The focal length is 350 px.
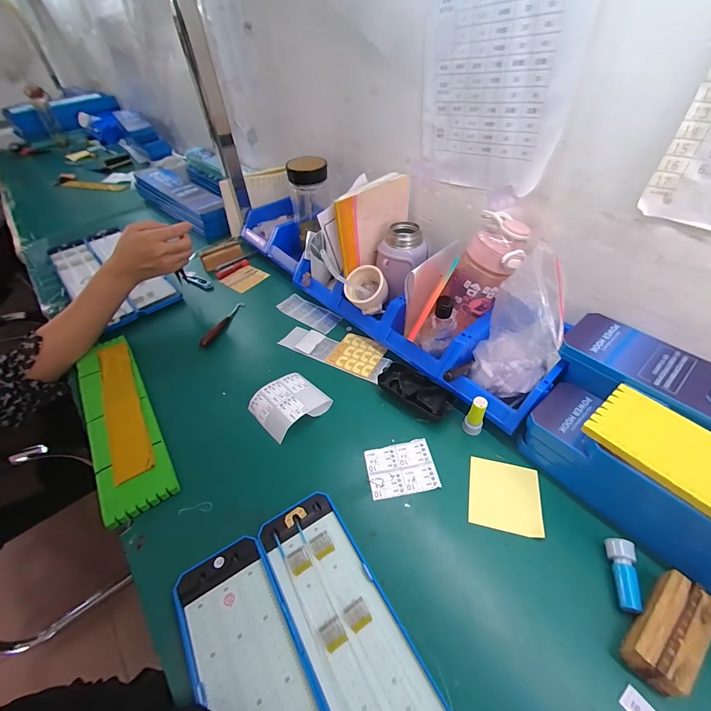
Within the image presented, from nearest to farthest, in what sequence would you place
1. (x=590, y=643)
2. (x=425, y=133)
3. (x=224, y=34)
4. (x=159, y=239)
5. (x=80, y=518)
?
(x=590, y=643) < (x=425, y=133) < (x=159, y=239) < (x=224, y=34) < (x=80, y=518)

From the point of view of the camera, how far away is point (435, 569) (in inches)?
14.27

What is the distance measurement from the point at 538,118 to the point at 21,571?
5.314 feet

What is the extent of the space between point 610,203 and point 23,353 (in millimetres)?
849

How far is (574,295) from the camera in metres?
0.477

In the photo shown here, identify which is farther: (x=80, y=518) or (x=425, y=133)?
(x=80, y=518)

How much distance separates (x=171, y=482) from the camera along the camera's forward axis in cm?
43.2

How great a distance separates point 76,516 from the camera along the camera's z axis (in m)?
1.140

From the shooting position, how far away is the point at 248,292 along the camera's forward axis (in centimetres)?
73.6

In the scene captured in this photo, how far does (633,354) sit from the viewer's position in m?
0.403

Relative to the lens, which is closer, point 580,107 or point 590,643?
point 590,643

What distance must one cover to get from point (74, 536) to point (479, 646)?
134.1cm

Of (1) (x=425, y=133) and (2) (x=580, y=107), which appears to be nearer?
(2) (x=580, y=107)

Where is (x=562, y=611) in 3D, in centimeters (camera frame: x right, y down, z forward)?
(19.9, 24.6, 33.2)

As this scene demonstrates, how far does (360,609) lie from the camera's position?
0.330m

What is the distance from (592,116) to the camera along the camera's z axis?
367 millimetres

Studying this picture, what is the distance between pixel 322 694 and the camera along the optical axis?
0.971ft

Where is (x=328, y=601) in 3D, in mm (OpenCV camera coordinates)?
(-26, 243, 340)

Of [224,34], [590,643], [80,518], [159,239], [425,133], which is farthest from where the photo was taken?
[80,518]

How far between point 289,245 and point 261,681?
697 mm

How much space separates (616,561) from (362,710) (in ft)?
0.919

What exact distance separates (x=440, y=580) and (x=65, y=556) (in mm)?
1269

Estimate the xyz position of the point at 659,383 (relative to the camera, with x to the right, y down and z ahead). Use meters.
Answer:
(0.329, 0.030, 0.374)
